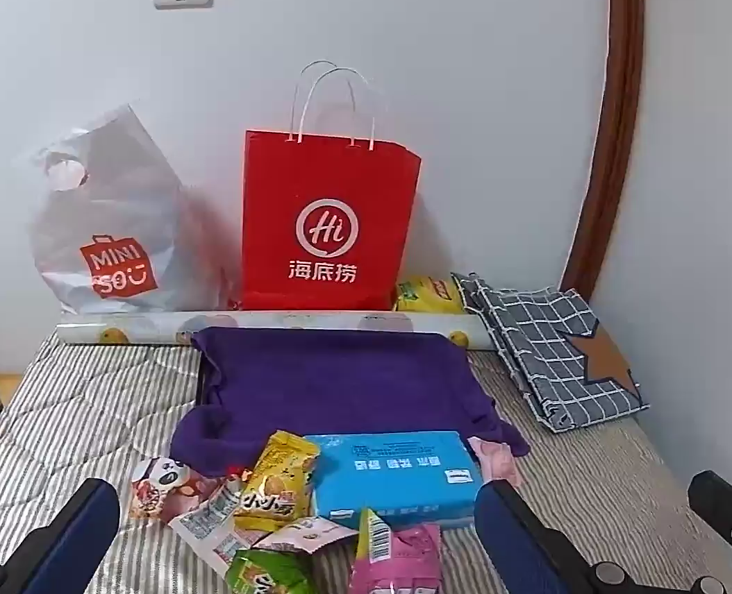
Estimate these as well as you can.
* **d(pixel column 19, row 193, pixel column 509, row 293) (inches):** 33.4
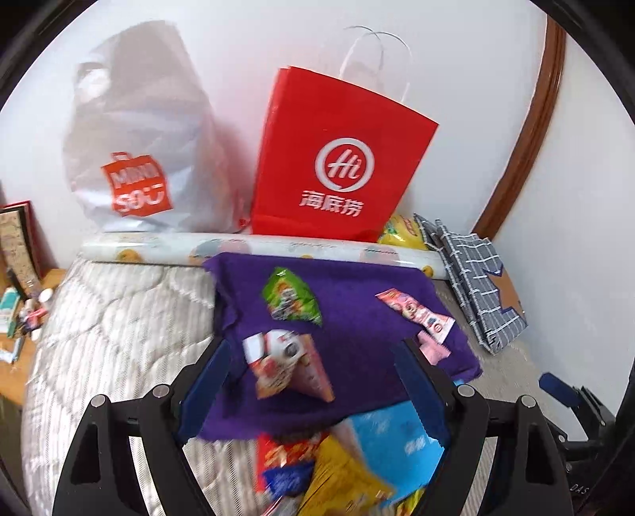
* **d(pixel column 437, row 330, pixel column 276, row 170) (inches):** 12.3
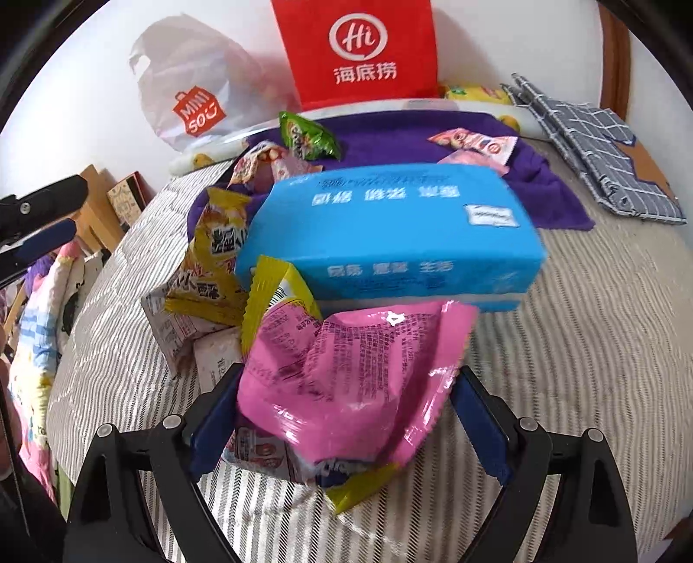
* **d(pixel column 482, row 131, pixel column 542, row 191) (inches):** 6.8
